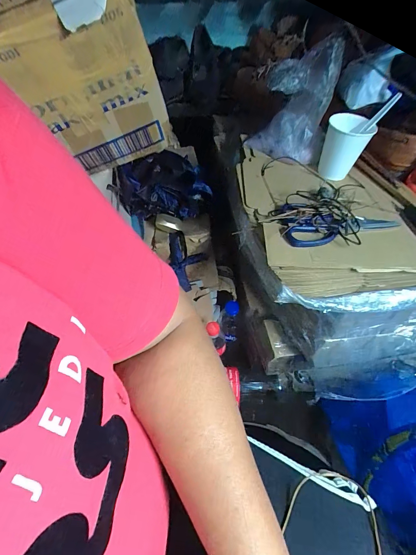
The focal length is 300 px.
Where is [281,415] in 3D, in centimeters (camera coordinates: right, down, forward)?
(17.4, 32.5, 70.3)

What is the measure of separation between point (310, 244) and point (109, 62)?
0.334m

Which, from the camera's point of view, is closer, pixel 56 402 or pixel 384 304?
pixel 56 402

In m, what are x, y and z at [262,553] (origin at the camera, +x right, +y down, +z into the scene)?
(0.035, 0.175, 0.190)

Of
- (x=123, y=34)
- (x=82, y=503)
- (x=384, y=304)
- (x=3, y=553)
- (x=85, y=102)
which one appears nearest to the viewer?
(x=3, y=553)

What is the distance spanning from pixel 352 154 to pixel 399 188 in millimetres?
95

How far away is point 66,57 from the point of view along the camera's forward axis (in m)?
0.320

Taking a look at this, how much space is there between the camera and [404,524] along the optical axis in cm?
47.0

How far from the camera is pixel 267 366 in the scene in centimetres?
64.4

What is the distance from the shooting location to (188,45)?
81.6 centimetres

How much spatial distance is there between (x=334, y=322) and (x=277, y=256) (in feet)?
0.500

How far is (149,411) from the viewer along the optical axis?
0.725 ft

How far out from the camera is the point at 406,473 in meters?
0.442

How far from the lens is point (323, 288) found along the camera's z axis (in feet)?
1.373

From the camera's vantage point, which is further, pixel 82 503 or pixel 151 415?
pixel 151 415

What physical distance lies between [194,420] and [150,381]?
1.72 inches

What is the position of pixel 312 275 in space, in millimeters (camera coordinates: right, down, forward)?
(143, -3, 411)

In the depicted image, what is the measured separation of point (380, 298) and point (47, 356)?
1.392ft

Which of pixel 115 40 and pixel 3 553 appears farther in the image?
pixel 115 40

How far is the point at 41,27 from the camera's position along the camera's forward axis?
0.984ft

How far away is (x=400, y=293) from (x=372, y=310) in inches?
1.83

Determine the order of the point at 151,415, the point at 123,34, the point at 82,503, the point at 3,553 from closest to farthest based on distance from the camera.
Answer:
the point at 3,553 → the point at 82,503 → the point at 151,415 → the point at 123,34

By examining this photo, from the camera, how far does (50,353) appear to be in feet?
0.457
